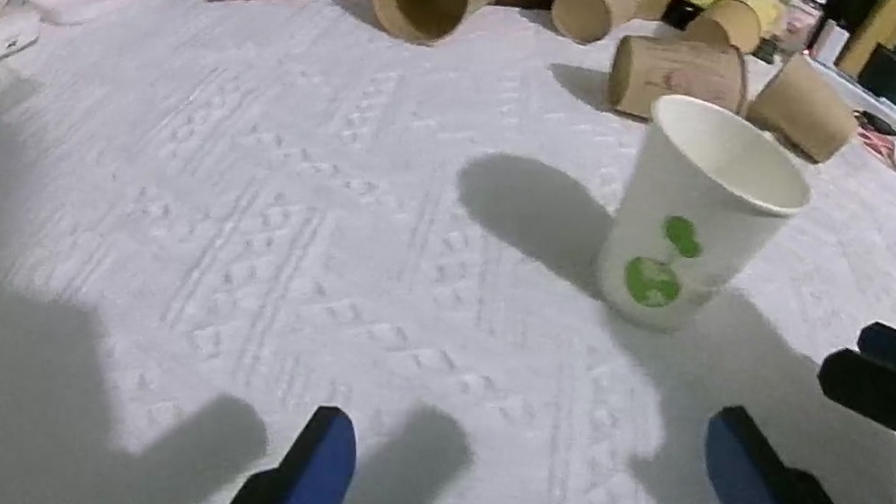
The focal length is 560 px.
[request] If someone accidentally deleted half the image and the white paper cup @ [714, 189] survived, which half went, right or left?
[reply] Left
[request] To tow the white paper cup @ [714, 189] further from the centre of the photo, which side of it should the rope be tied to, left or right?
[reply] Right
